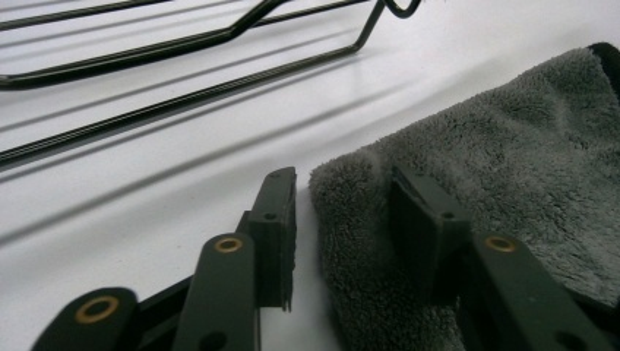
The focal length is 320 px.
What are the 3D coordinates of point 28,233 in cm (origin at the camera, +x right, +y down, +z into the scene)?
(-8.4, 1.8, 9.4)

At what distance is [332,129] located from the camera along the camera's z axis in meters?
0.13

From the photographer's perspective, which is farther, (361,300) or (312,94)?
(312,94)

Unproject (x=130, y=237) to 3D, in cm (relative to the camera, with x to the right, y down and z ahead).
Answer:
(-5.6, 2.0, 10.0)

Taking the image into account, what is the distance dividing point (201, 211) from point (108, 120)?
4.8 cm

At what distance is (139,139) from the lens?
0.11 m

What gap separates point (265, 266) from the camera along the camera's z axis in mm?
70

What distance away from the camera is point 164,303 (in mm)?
61

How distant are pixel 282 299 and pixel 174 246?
0.156 feet

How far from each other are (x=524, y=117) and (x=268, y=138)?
0.10m

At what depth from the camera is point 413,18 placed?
0.17m

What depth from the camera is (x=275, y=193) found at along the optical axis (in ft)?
0.27

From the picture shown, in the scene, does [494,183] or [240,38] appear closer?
[494,183]

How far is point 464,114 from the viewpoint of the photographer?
11.3 cm

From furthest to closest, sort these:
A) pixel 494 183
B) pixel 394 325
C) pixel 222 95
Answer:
pixel 222 95
pixel 494 183
pixel 394 325

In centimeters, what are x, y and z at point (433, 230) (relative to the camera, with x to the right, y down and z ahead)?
(2.8, 1.2, 7.0)

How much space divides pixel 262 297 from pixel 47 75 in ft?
0.38

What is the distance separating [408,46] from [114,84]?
13.7 centimetres

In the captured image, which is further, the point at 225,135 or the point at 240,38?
the point at 240,38

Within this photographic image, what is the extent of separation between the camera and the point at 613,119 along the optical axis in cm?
11.8

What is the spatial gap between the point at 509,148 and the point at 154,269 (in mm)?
126

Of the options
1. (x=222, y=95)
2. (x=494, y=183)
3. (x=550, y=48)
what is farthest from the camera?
(x=550, y=48)

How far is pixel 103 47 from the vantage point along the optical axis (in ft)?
0.41
